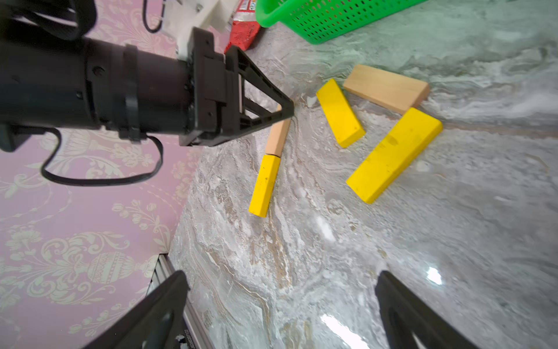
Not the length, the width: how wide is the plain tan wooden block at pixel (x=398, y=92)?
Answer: 34 millimeters
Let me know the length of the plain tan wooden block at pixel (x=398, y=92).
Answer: 89 millimeters
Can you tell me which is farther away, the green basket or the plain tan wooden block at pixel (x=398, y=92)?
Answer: the green basket
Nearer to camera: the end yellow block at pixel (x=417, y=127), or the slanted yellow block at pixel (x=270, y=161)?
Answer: the end yellow block
